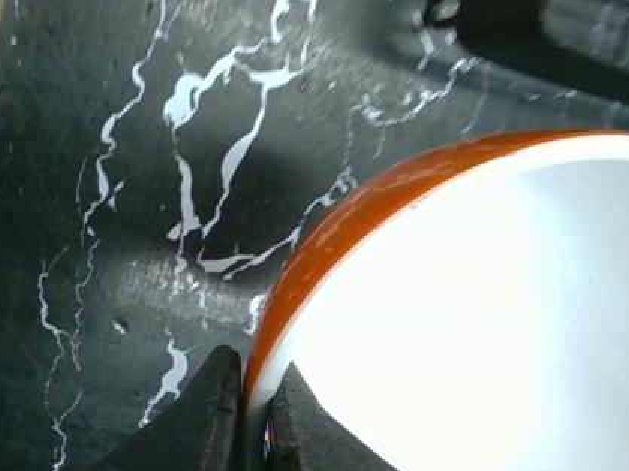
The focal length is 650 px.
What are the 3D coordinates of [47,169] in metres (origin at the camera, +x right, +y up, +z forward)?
(-0.097, 0.024, 0.231)

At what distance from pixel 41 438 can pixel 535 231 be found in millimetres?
208

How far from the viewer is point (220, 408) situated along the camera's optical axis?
10.3cm

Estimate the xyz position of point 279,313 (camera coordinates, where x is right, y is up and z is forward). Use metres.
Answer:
(-0.006, -0.014, 0.114)

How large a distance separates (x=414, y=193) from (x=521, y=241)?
0.171ft

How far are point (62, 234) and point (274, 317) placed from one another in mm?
152

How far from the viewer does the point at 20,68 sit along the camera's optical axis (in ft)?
0.73

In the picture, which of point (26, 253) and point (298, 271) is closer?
point (298, 271)

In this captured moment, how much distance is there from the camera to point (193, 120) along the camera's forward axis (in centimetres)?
24.4

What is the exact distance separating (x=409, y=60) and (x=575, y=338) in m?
0.14

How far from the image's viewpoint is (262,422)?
11.2 cm

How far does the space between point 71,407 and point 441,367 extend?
0.16 m

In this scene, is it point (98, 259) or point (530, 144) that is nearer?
point (530, 144)

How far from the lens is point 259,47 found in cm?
24.5

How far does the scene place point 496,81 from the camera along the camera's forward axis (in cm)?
27.7

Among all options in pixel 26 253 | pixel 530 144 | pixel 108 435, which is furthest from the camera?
pixel 108 435

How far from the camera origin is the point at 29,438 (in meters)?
0.25

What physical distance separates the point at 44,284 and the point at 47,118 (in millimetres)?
62

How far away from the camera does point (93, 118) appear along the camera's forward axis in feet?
0.76

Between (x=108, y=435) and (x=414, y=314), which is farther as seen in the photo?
(x=108, y=435)

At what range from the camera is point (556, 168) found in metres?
0.13

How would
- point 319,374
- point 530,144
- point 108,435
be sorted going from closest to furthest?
point 530,144 < point 319,374 < point 108,435

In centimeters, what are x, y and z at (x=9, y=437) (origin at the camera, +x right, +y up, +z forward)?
(-12.3, -8.2, 24.7)
